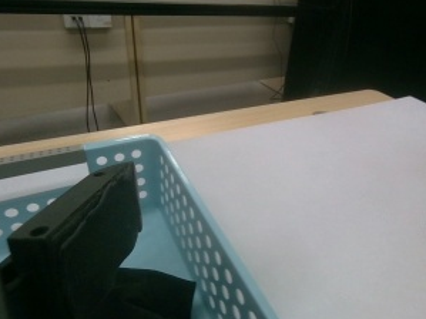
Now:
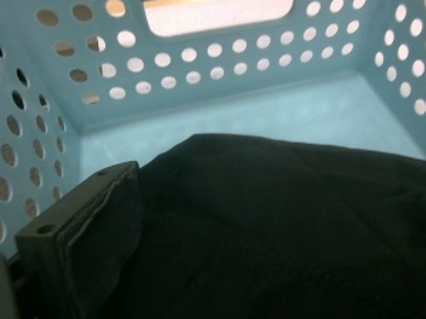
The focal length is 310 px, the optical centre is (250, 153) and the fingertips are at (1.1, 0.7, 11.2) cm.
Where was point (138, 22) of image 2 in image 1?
out of view
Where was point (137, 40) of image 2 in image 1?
out of view
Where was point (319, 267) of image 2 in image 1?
out of view
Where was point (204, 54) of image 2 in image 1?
[24, 211]
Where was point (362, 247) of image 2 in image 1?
out of view
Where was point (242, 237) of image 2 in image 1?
out of view
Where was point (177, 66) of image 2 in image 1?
[1, 221]
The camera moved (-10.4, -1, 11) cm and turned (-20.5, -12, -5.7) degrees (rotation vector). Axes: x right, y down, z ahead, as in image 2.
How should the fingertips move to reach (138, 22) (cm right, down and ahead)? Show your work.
Match in image 1: out of view, so can't triangulate
Estimated depth ≈ 15.2 cm
Right of the camera = (x - centre x) * depth / focal length = (138 - 250) * 15.2 / 310 = -5.5 cm
Down from the camera = (y - centre y) * depth / focal length = (22 - 153) * 15.2 / 310 = -6.4 cm
From the fingertips = (right, down, depth) - fingertips = (-5.5, -6.4, 15.2) - (1.1, 0.7, 11.2) = (-6.6, -7.1, 4.0) cm
Would the fingertips close on that exact spot? no
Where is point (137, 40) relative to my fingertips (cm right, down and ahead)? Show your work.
Match in image 1: out of view, so can't triangulate
Estimated depth ≈ 15.8 cm
Right of the camera = (x - centre x) * depth / focal length = (137 - 250) * 15.8 / 310 = -5.8 cm
Down from the camera = (y - centre y) * depth / focal length = (40 - 153) * 15.8 / 310 = -5.8 cm
From the fingertips = (right, down, depth) - fingertips = (-5.8, -5.8, 15.8) - (1.1, 0.7, 11.2) = (-6.9, -6.5, 4.6) cm
Would the fingertips close on that exact spot? no
